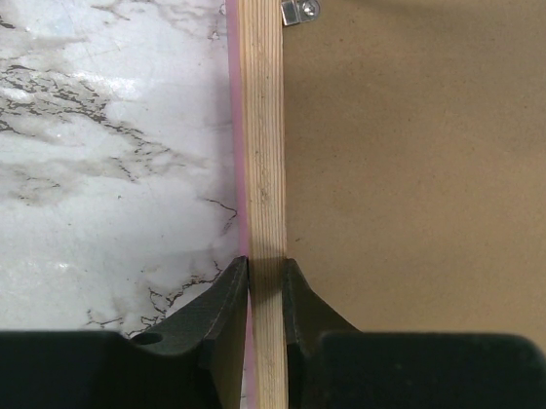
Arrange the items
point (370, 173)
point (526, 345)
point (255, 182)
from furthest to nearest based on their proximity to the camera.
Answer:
1. point (370, 173)
2. point (255, 182)
3. point (526, 345)

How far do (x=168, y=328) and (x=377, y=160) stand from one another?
0.379 feet

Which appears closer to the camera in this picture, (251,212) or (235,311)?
(235,311)

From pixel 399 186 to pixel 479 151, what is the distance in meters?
0.044

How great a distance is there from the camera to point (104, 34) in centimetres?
13.3

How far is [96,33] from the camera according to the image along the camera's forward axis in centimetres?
13.2

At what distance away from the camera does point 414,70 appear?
6.21 inches

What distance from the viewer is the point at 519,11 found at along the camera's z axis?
0.165 meters

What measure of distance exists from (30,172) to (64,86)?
0.107 feet

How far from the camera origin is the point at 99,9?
0.431 ft

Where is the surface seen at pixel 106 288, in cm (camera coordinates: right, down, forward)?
(-6.6, 3.4, 15.1)

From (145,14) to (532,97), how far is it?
0.565 feet

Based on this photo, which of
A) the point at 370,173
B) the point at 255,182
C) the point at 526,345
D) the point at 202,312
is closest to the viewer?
the point at 526,345

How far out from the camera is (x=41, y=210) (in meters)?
0.139

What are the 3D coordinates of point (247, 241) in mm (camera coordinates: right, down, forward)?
(-10, 14, 143)

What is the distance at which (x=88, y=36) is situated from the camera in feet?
0.433

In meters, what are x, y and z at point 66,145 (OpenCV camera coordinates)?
(-0.073, -0.021, 0.137)

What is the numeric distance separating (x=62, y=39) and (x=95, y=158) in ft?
0.132

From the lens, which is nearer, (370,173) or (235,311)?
(235,311)

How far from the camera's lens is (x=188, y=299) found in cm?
16.2

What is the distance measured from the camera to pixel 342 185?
6.34 inches

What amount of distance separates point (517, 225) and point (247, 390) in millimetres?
159

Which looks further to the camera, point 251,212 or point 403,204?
point 403,204
